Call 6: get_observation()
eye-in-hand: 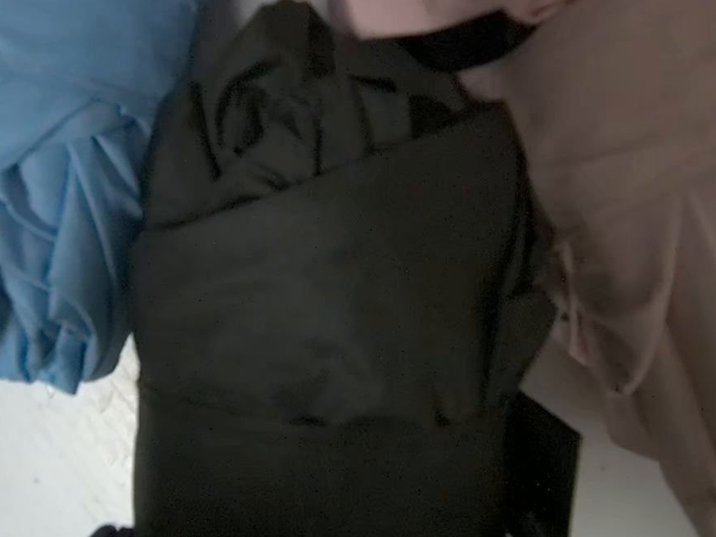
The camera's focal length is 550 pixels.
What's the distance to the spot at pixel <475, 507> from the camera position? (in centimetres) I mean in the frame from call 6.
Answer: The camera is 8.3 cm from the spot at pixel <475, 507>.
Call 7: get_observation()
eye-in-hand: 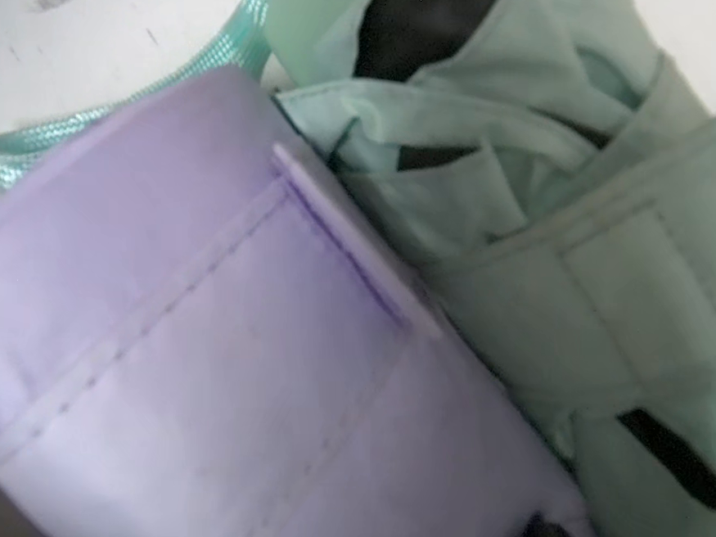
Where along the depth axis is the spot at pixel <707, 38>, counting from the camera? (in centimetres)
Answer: Approximately 18.4 cm.
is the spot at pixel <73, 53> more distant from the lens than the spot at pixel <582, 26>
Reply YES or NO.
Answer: YES
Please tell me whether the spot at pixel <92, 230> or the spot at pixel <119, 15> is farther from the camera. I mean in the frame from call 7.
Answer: The spot at pixel <119, 15>, by depth.
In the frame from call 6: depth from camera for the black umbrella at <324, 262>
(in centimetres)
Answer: 7.0 cm from the camera.
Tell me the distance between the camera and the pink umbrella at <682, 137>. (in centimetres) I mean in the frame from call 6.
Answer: Estimated at 8.0 cm.
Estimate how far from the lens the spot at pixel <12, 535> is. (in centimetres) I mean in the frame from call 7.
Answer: 9.2 cm.
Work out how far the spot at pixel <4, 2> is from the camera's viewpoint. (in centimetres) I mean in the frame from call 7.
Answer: The spot at pixel <4, 2> sits about 10.0 cm away.
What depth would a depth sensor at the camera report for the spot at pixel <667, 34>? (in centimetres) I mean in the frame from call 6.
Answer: Maybe 7.5 cm.
